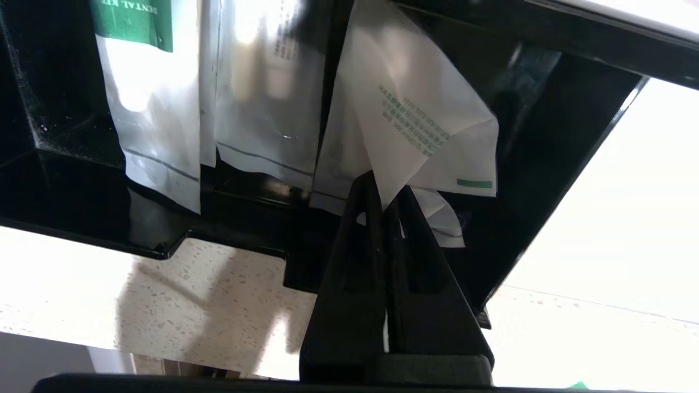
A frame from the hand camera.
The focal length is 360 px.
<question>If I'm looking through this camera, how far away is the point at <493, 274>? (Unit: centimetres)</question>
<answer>13.4 centimetres</answer>
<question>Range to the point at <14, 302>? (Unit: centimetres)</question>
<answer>24.1 centimetres</answer>
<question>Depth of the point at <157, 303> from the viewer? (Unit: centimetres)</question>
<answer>23.5 centimetres</answer>
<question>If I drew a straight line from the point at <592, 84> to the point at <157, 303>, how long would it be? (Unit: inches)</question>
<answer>10.3 inches</answer>
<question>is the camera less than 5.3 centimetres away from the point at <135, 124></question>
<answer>no</answer>
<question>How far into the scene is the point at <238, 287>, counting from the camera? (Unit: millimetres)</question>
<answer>223 millimetres</answer>
